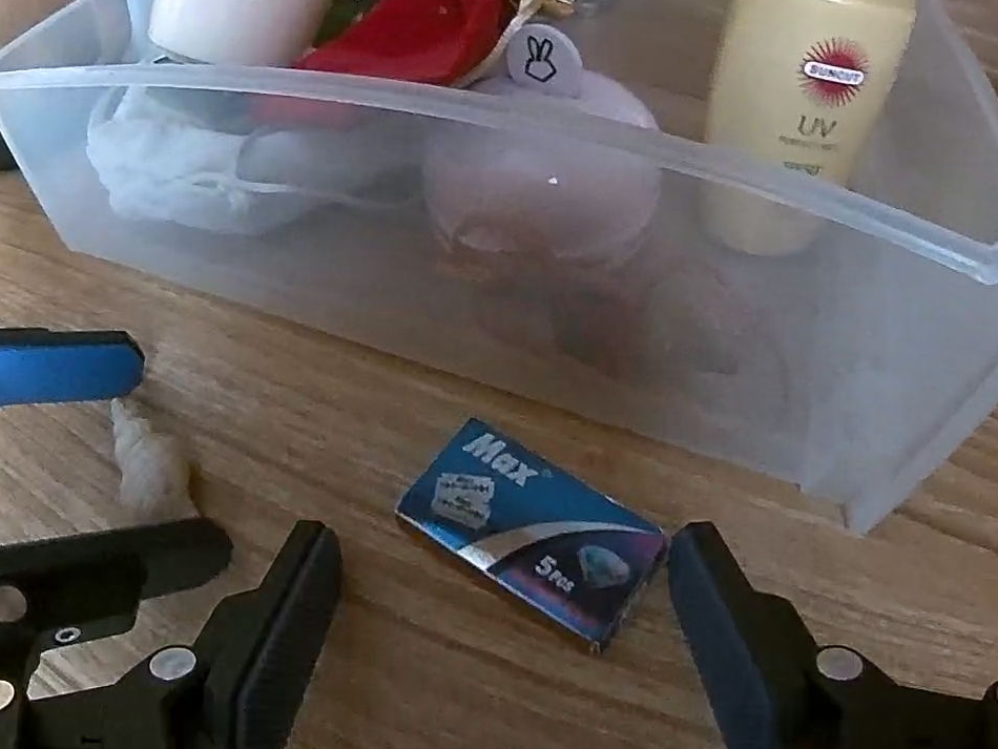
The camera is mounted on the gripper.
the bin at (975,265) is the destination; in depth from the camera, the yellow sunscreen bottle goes closer
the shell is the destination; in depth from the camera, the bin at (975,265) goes farther
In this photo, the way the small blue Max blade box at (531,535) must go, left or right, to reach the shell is left.
